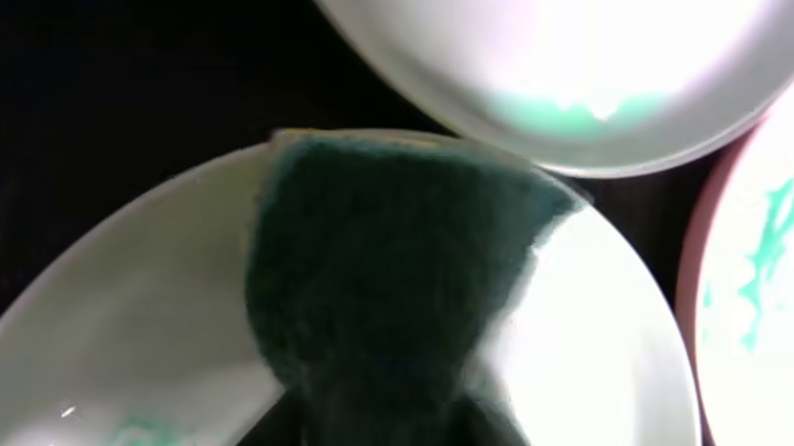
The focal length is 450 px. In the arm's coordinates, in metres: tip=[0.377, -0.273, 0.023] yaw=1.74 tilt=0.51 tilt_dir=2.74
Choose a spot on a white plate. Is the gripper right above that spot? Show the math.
White plate: pixel (608, 88)
Going straight down, the gripper lands at: (374, 412)
Error right in the image ≈ 0.072 m
Error up in the image ≈ 0.080 m
Image right, in the arm's axes = (cos(yaw), sin(yaw)) = (cos(1.74), sin(1.74)) = (-0.168, 0.986)
Image up, in the arm's axes = (-sin(yaw), cos(yaw)) = (-0.986, -0.168)
Move = error right × image right + error up × image up = 0.072 × (-0.168, 0.986) + 0.080 × (-0.986, -0.168) = (-0.091, 0.058) m
New position = tip + move = (0.377, -0.273) + (-0.091, 0.058) = (0.286, -0.215) m
Length of the move = √((-0.091)² + 0.058²) = 0.108 m
Lined up (within 0.02 m)? 0.108 ≥ 0.02, so no
